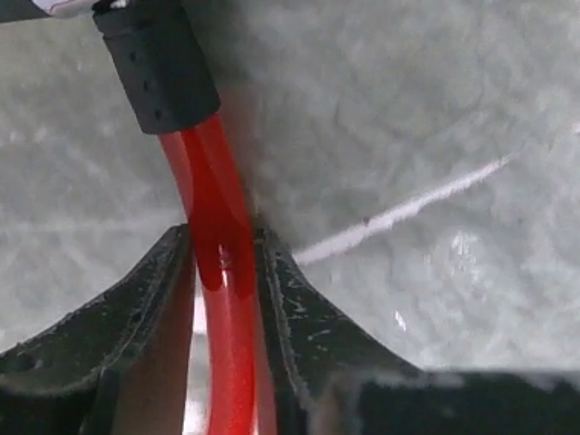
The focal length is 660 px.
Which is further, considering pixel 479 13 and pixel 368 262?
pixel 368 262

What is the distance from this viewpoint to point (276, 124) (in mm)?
138

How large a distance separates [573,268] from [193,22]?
3.64 inches

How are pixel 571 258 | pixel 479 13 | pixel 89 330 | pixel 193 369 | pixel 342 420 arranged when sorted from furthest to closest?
pixel 193 369 → pixel 571 258 → pixel 479 13 → pixel 89 330 → pixel 342 420

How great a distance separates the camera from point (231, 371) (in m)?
0.166

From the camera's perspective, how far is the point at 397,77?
0.127m

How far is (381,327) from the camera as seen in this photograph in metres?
0.158

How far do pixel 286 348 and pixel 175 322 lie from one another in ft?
0.102

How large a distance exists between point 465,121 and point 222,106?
0.050 m

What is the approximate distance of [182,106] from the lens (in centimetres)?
12.4

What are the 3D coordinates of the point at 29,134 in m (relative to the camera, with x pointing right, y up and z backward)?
(-0.062, 0.020, -0.154)

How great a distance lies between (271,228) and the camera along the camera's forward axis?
0.151 metres

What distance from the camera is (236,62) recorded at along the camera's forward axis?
13.3 centimetres

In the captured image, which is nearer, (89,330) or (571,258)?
(89,330)

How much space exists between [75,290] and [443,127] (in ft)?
0.344

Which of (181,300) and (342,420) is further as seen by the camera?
(181,300)

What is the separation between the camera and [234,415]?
17.5 centimetres

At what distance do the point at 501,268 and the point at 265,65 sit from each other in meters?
0.065

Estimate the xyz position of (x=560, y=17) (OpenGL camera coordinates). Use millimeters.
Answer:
(47, 35, -115)

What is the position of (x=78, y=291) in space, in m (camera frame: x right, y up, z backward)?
(-0.057, -0.020, -0.176)

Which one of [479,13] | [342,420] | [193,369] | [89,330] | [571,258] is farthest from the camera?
[193,369]

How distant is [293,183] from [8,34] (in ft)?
0.235

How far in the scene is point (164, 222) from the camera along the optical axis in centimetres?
15.8
